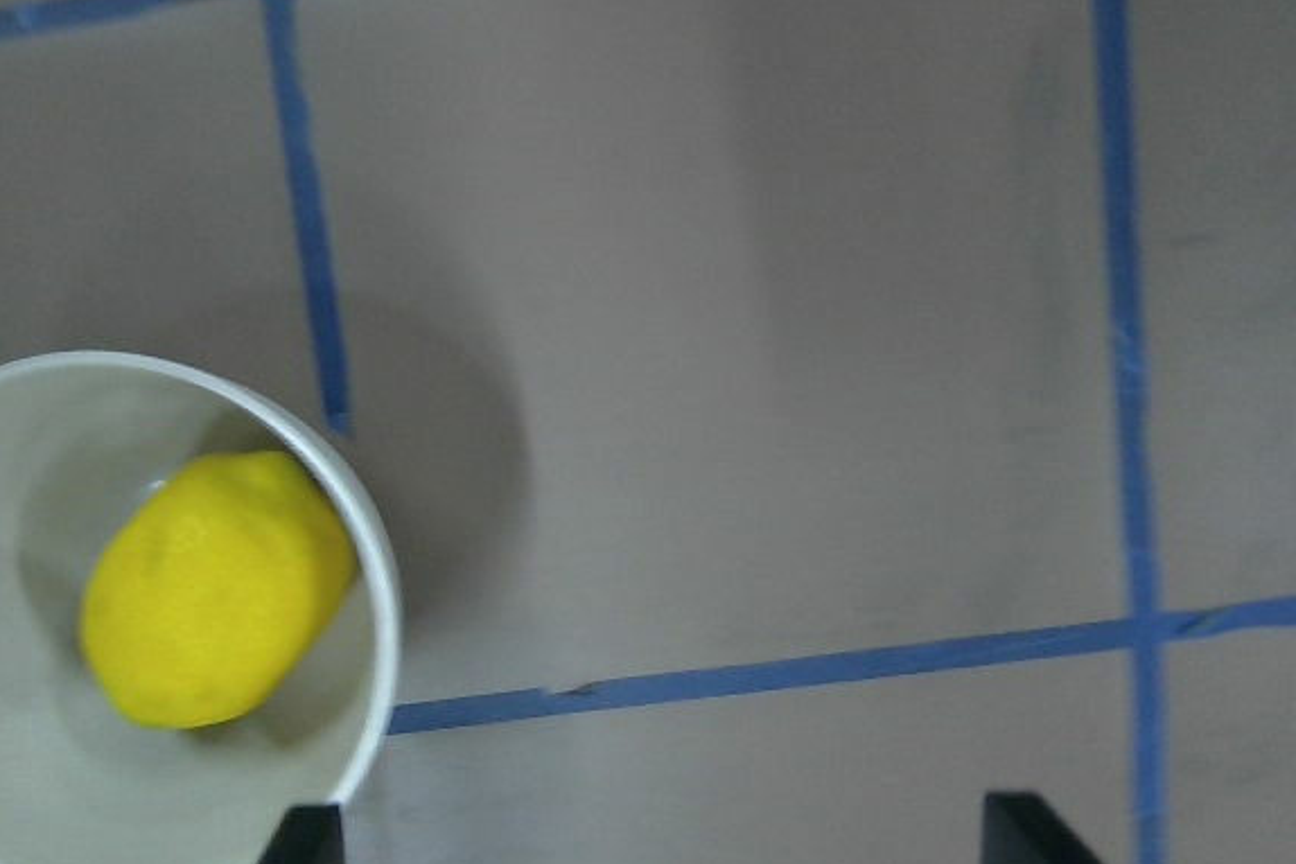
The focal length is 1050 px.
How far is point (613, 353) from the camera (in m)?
0.327
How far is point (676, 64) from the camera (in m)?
0.313
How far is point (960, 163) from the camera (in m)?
0.313
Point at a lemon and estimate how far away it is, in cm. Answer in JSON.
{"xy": [224, 578], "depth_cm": 29.4}
